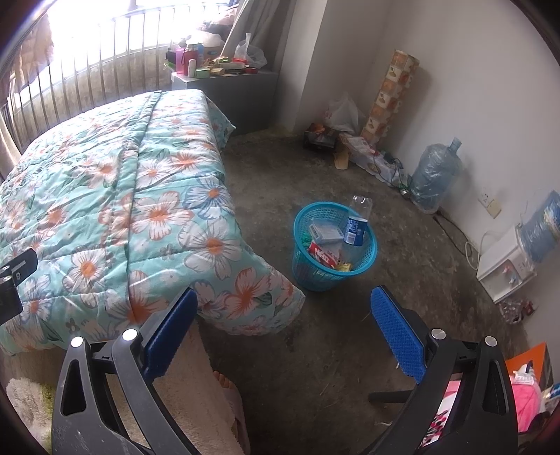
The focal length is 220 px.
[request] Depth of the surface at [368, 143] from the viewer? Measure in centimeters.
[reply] Roughly 129.9 cm from the viewpoint.
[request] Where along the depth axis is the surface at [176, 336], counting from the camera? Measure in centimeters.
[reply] Close to 7.9 cm.
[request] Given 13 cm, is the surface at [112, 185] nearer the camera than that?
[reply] nope
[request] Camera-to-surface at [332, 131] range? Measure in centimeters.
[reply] 124.0 cm or so.
